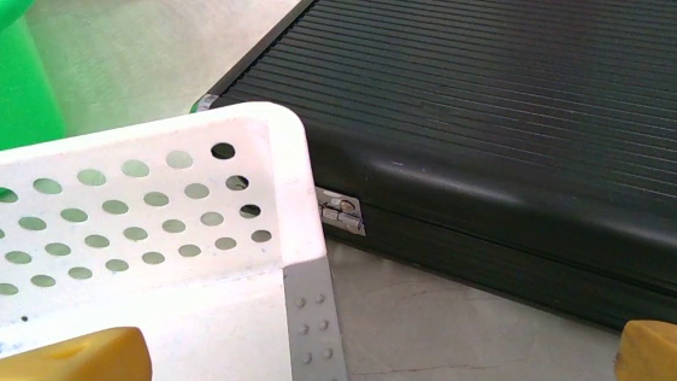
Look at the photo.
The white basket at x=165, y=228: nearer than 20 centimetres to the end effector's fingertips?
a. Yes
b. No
a
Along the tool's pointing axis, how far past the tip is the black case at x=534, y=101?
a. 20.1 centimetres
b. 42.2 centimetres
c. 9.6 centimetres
c
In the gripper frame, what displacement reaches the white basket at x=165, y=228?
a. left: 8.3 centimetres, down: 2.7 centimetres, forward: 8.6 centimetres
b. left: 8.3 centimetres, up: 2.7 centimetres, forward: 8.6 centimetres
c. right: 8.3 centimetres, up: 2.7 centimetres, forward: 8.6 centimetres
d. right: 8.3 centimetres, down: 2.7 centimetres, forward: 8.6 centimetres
a
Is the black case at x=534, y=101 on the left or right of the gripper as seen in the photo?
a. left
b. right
b
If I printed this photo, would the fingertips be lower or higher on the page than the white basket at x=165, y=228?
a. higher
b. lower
b
